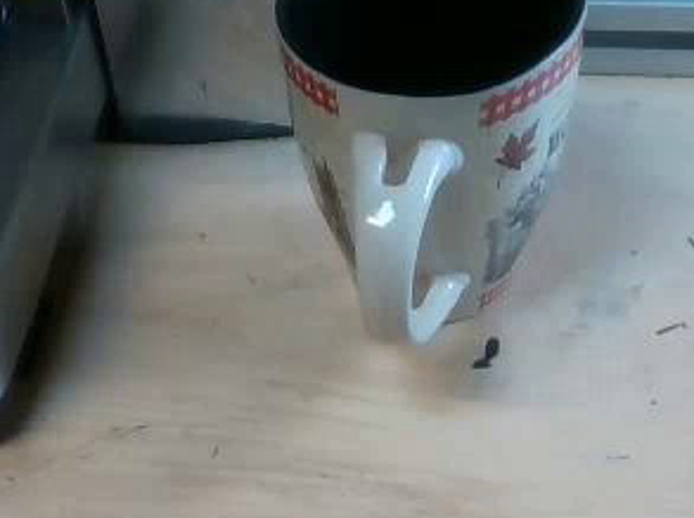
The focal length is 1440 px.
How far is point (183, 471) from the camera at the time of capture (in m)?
0.416

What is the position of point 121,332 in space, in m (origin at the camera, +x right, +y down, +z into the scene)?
(-0.072, 0.023, 0.458)

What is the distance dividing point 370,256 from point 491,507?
8.4 cm

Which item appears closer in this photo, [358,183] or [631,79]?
[358,183]

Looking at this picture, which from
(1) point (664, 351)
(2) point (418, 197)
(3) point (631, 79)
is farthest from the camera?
(3) point (631, 79)

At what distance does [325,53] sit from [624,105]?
0.152 m

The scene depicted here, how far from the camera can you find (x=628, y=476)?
0.406 m

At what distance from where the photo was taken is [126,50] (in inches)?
19.38

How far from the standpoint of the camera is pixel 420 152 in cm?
37.2

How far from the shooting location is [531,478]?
0.407 m

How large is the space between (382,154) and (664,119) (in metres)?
0.179

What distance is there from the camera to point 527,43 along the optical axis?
1.361 feet

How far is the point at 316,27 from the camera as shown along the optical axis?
40.9 centimetres

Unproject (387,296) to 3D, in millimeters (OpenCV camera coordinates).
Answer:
(10, 10, 375)

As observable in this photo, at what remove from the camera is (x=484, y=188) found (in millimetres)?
389

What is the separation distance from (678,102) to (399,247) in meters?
0.195

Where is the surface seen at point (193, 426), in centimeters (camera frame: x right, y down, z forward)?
(-4.6, 5.0, 42.8)

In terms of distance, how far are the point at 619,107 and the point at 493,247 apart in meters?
0.133

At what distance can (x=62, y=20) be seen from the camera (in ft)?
1.535

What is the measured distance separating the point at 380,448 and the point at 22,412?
11.0cm

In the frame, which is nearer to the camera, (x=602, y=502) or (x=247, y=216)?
(x=602, y=502)

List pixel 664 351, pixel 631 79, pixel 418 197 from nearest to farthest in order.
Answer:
pixel 418 197, pixel 664 351, pixel 631 79

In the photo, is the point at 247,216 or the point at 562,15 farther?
the point at 247,216
